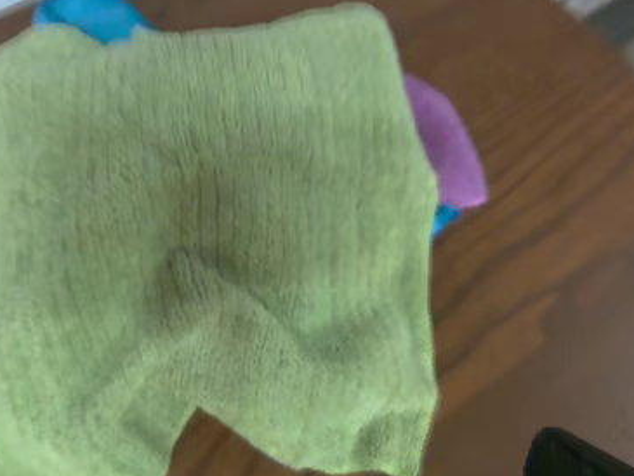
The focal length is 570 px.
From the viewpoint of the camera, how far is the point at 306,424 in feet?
0.80

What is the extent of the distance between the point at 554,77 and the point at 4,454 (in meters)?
0.37

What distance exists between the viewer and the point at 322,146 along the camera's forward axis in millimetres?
264

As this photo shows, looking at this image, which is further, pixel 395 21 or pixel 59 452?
pixel 395 21

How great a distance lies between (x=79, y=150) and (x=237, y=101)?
0.07 m

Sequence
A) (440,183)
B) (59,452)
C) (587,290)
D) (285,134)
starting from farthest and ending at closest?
(587,290) → (440,183) → (285,134) → (59,452)

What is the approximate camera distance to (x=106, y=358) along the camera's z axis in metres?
0.22

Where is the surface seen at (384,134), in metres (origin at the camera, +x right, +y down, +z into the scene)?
(0.031, -0.049, 0.279)

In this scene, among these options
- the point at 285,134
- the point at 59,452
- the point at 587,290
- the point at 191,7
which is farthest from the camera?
the point at 191,7

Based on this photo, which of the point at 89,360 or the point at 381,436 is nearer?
the point at 89,360

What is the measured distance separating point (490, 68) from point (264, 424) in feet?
0.87

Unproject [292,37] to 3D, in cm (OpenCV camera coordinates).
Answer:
(-1.3, -10.0, 28.5)

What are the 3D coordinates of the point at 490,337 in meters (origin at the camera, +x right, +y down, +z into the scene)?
(0.088, 0.052, 0.301)

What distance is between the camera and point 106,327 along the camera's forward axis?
0.733ft

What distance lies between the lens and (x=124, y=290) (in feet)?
0.74

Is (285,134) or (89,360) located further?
(285,134)

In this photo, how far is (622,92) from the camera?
37.7 centimetres

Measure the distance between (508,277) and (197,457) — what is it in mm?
187

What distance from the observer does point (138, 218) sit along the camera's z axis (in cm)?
23.0

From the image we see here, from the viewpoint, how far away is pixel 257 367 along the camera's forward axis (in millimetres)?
235

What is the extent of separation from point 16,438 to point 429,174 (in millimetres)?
223

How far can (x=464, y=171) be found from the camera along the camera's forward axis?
30.3 cm

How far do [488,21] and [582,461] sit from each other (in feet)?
1.18
